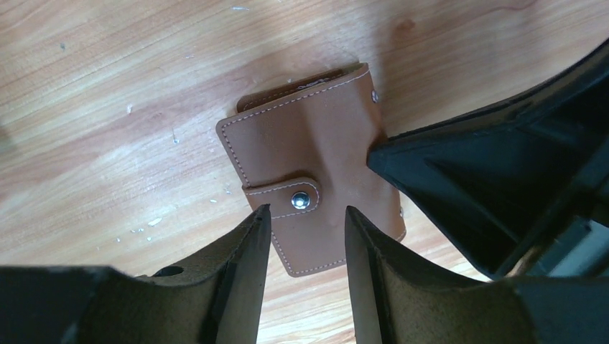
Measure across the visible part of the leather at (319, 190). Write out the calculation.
True span ≈ 10.8 cm
Opposite edges: (288, 84), (341, 263)
Apparent span = sqrt((341 - 288)^2 + (263 - 84)^2) = 187 px
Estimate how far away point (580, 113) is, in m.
0.083
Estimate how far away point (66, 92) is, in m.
0.152
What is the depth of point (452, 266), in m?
0.220
